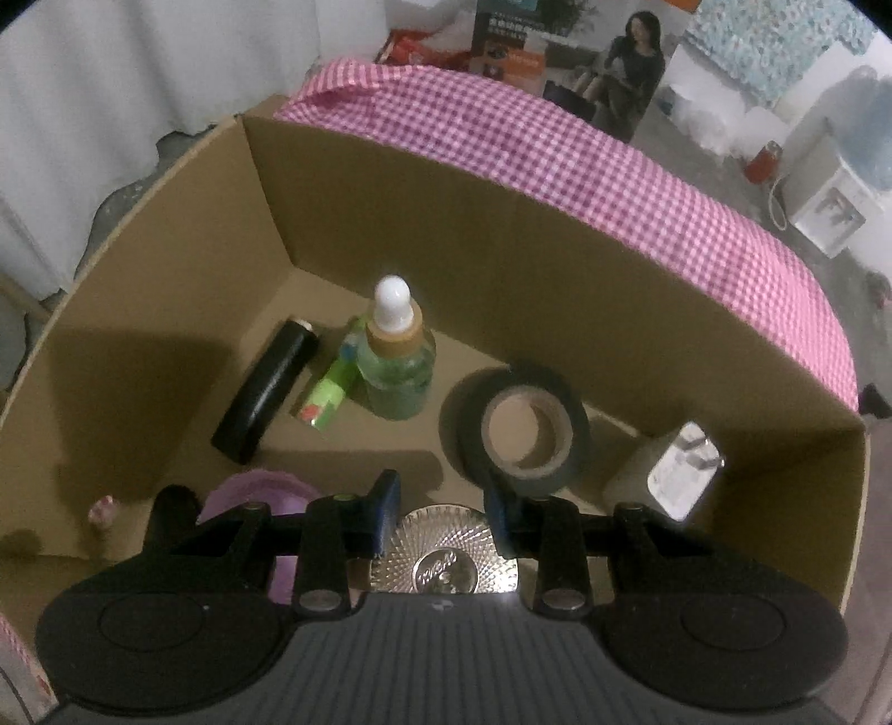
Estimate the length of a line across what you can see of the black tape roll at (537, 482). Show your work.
True size ≈ 6.5 cm
Edges: (457, 430), (589, 430)
Size in pixels = 589 − 457 = 132 px
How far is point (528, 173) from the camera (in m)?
0.267
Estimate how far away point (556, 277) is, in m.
0.147
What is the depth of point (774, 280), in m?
0.252
